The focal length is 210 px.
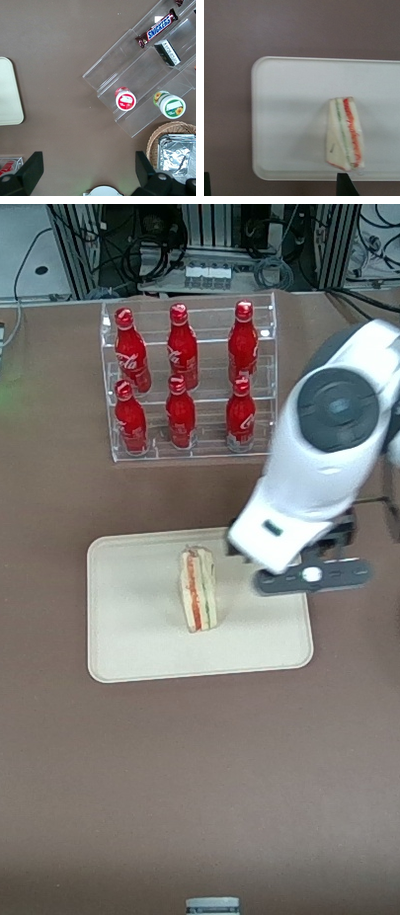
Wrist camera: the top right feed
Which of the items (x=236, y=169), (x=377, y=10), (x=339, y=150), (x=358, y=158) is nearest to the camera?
(x=358, y=158)

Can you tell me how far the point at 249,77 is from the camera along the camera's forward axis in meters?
0.427

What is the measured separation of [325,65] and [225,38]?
0.202 metres

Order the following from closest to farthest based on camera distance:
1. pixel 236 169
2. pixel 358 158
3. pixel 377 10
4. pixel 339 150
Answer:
pixel 358 158 → pixel 339 150 → pixel 377 10 → pixel 236 169

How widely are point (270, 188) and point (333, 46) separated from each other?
13.34 inches

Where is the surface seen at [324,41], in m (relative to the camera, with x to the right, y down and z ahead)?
(0.043, -0.111, 0.427)

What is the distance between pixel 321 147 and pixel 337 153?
7.2 centimetres

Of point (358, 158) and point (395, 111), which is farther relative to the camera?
point (395, 111)

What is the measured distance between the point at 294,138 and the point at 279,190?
13.0 centimetres

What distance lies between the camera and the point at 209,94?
1.400 feet

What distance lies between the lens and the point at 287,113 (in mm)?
446

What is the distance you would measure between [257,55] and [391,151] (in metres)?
0.357

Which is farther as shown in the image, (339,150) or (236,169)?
(236,169)

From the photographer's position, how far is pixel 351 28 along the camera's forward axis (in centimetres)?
42.6

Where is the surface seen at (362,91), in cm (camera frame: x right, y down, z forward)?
(12.4, -1.2, 45.1)

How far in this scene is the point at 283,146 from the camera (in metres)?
0.459

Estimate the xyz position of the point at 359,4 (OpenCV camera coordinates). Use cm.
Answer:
(11.0, -17.7, 41.9)

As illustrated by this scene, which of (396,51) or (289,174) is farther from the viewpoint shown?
(289,174)

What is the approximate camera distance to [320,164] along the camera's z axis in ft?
1.555

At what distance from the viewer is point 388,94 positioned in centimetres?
45.6

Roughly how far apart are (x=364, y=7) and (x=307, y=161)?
13.13 inches

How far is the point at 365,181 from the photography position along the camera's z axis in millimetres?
491

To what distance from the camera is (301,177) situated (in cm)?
47.4
